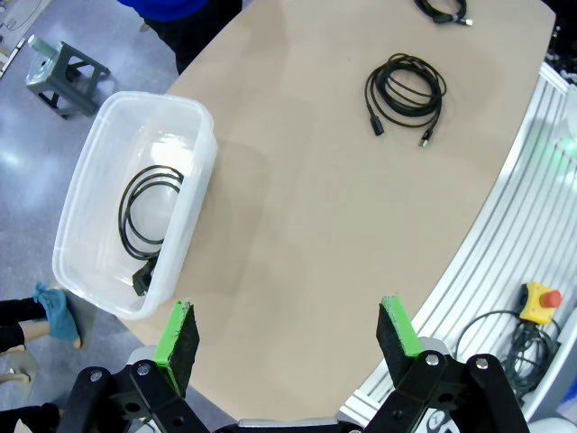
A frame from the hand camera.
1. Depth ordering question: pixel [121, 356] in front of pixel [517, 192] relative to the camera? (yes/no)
No.
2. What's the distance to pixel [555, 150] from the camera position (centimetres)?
61.7 centimetres.
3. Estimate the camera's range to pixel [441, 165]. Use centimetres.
50.6 centimetres.
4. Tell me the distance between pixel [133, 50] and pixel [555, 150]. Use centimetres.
214.4 centimetres.
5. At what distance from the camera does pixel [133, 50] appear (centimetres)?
167.8 centimetres.
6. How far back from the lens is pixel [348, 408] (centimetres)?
60.8 centimetres.
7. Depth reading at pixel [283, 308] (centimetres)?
50.5 centimetres.
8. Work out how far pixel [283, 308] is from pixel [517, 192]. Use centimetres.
58.2 centimetres.
